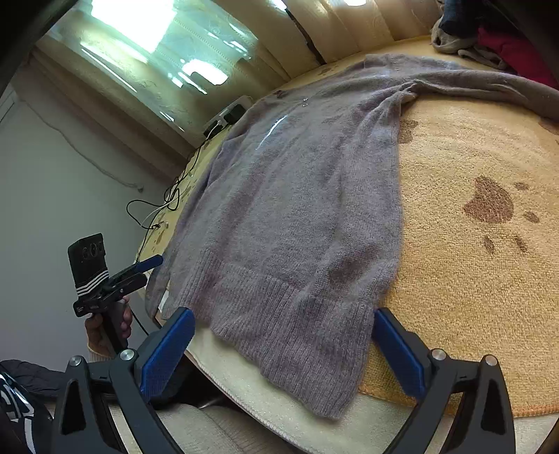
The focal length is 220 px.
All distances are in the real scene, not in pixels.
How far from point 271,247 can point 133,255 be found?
4.248ft

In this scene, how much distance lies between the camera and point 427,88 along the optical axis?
0.152 meters

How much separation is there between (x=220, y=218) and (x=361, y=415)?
24.6 centimetres

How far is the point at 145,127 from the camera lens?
2.681 feet

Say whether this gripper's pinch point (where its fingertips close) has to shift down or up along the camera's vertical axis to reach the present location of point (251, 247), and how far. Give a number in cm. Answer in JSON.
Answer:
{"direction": "up", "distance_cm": 3.6}

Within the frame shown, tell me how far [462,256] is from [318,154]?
17.4 centimetres

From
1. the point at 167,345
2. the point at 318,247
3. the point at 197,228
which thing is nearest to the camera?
the point at 167,345

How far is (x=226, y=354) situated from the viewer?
0.170m

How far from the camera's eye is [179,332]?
0.091 metres

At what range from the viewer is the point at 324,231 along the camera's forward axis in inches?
6.37

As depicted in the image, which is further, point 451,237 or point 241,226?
point 241,226

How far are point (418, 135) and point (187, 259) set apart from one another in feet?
1.046

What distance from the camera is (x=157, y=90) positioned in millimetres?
580

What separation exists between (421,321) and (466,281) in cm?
3.5

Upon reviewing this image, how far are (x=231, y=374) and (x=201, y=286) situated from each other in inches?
3.50

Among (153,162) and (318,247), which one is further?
(153,162)

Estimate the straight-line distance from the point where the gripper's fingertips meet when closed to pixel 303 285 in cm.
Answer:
2.3

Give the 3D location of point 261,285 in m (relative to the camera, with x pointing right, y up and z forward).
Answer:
(-0.016, -0.030, 0.165)

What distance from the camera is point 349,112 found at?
0.689ft

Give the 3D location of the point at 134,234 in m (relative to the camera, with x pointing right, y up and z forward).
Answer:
(-0.909, 0.078, 1.095)

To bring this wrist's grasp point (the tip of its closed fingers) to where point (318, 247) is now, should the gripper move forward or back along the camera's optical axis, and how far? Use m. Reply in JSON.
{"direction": "forward", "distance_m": 0.029}

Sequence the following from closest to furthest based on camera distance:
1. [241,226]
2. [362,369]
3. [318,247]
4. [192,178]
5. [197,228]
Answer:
[362,369] < [318,247] < [241,226] < [197,228] < [192,178]

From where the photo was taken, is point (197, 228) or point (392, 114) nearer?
point (392, 114)

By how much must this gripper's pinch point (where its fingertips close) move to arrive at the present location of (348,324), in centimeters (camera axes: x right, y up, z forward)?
(3.6, -0.8, -1.6)

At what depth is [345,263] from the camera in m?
0.129

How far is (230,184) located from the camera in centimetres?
32.3

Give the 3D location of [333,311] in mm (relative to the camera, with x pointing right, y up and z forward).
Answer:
(30, -38, 122)
